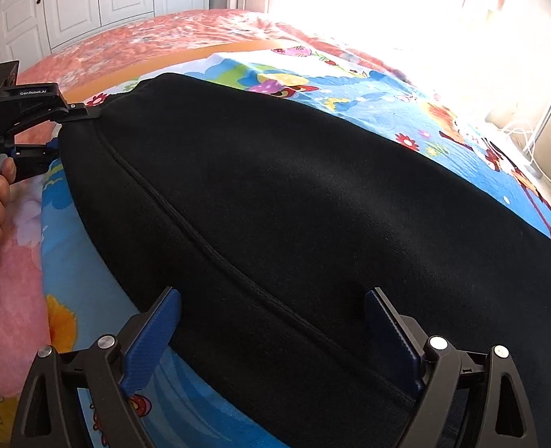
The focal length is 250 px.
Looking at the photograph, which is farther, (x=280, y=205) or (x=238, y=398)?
(x=280, y=205)

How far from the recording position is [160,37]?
0.594 meters

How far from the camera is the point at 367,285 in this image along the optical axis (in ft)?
0.366

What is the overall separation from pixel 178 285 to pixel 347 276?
0.272ft

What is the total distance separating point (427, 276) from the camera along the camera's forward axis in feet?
0.367

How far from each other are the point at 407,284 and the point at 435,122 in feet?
1.019

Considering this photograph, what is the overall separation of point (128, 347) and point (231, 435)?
0.220ft

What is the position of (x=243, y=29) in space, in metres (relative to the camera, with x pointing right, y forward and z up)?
(-0.113, 0.672, 0.700)

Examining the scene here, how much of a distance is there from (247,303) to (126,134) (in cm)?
17.7

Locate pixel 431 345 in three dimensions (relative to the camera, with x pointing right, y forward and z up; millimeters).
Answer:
(52, 62, -40)

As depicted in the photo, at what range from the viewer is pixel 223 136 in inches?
6.80

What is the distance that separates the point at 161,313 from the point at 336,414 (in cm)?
8.6

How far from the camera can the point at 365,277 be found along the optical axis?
0.114 metres

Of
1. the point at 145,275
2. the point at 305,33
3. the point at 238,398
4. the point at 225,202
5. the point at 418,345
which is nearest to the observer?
the point at 418,345

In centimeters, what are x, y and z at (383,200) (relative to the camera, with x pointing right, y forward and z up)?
(6.8, 14.3, 1.5)

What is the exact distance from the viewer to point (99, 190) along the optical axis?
14.2cm

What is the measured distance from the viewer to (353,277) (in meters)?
0.114

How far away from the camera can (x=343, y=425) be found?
7.7 cm

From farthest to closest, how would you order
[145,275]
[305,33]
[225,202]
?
[305,33] > [225,202] > [145,275]

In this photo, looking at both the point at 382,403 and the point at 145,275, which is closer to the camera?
the point at 382,403

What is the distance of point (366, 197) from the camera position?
143mm

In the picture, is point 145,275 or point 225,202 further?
point 225,202

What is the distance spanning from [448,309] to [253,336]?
102mm
